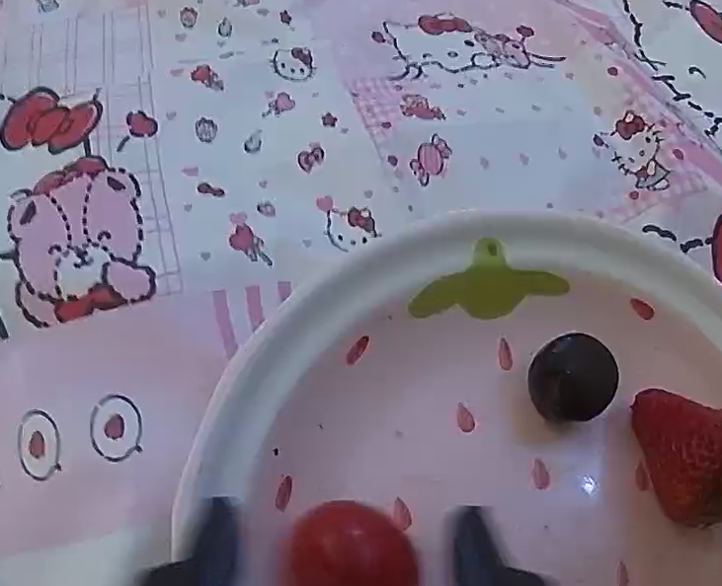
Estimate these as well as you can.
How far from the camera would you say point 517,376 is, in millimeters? approximately 181 millimeters
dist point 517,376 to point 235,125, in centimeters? approximately 12.7 centimeters
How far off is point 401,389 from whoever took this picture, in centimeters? approximately 17.3 centimeters
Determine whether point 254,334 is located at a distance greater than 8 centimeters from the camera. yes
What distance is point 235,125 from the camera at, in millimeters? approximately 207 millimeters
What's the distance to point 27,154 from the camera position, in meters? approximately 0.192 meters
